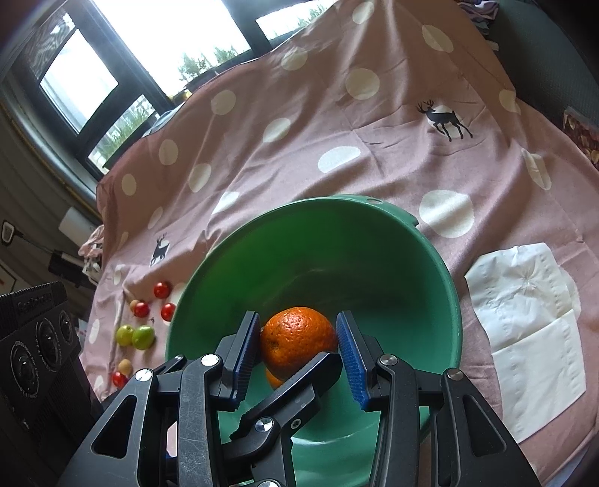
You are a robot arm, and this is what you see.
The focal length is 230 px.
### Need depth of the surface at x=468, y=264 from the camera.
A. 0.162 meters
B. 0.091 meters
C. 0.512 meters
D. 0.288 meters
A

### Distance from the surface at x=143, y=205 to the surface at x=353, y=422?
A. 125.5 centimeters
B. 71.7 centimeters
B

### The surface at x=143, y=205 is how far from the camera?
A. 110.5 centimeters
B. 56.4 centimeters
B

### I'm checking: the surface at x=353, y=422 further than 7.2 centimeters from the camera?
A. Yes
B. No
A

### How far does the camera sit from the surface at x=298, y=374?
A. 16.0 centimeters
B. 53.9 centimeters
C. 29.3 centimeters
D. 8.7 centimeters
D

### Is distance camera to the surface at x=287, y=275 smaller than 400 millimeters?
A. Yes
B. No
A

